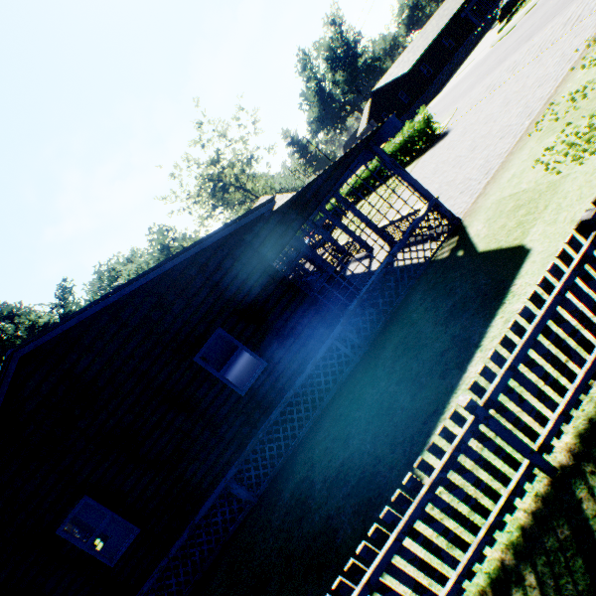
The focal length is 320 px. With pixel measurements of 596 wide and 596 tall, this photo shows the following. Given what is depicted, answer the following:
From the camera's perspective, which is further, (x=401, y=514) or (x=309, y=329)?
(x=309, y=329)

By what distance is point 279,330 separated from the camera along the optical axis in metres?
8.36

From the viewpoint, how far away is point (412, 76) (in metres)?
40.1

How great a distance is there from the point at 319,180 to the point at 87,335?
6795 millimetres

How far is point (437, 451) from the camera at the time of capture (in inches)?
128

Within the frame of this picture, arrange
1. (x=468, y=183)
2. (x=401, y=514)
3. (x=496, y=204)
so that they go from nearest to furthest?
(x=401, y=514)
(x=496, y=204)
(x=468, y=183)

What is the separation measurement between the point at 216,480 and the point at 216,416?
5.26 feet

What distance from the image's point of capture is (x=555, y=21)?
15.1 m

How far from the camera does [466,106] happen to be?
1903 centimetres

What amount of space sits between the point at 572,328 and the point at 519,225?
411 centimetres

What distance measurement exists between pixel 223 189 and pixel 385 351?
4296cm

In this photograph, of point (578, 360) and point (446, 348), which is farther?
point (446, 348)

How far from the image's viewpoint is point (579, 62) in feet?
32.2

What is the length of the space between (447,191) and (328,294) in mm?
6764

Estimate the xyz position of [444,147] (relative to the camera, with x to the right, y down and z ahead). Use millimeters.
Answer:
(7788, -8042, 16987)

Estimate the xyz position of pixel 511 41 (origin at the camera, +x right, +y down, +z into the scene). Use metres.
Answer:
(14.18, -17.15, 21.20)

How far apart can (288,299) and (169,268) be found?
304cm

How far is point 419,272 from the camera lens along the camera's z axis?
30.1 feet

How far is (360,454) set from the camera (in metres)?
6.19

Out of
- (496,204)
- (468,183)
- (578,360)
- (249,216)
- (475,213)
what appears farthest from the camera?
(468,183)

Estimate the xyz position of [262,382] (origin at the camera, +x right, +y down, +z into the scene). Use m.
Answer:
(-0.93, 2.20, 8.30)

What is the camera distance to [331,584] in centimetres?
479

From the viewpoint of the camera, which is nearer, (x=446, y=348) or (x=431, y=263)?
(x=446, y=348)
